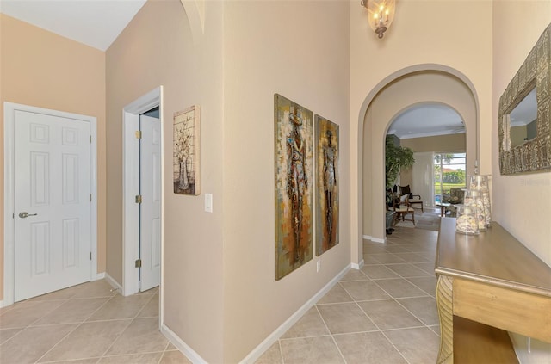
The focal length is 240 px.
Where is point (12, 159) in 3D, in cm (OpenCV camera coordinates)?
(-285, -24, 260)

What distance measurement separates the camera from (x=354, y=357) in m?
1.77

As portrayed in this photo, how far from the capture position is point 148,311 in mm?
2414

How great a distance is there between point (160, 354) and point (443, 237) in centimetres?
224

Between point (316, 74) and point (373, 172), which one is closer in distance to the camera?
point (316, 74)

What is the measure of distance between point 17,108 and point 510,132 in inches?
184

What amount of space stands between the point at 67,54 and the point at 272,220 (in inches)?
134

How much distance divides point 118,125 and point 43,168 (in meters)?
0.96

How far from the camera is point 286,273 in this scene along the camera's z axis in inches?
80.7

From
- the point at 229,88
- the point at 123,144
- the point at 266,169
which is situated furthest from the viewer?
the point at 123,144

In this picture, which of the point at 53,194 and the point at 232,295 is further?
the point at 53,194

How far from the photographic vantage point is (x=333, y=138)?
2.88 metres

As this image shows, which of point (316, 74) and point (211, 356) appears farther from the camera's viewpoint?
point (316, 74)

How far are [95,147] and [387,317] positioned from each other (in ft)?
13.1

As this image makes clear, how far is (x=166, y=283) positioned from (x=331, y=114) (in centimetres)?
245

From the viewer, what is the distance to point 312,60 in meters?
2.45

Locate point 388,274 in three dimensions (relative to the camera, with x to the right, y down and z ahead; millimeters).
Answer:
(1534, 1260, 3246)

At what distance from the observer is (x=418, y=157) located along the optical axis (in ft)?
31.7

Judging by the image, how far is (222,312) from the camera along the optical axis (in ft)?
4.99

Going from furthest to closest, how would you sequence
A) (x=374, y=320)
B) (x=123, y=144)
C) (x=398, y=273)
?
(x=398, y=273) → (x=123, y=144) → (x=374, y=320)

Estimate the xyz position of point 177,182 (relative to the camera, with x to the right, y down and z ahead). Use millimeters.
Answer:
(-765, 0, 1874)

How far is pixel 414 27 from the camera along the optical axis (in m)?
2.93

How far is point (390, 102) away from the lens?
4.52m
